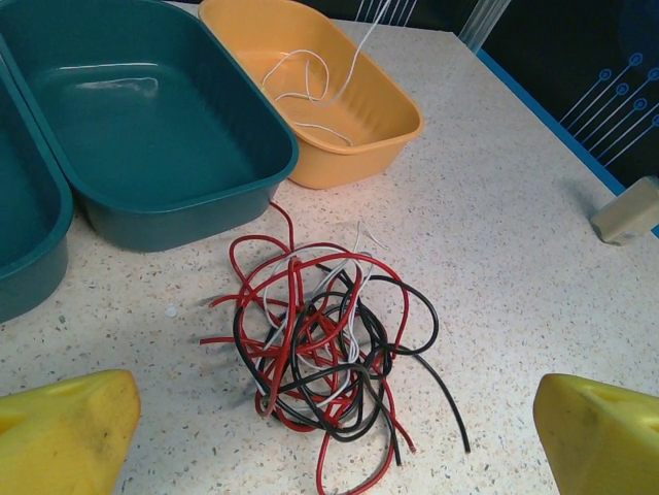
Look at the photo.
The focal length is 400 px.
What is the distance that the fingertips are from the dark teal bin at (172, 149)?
321 mm.

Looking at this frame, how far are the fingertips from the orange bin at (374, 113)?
411 mm.

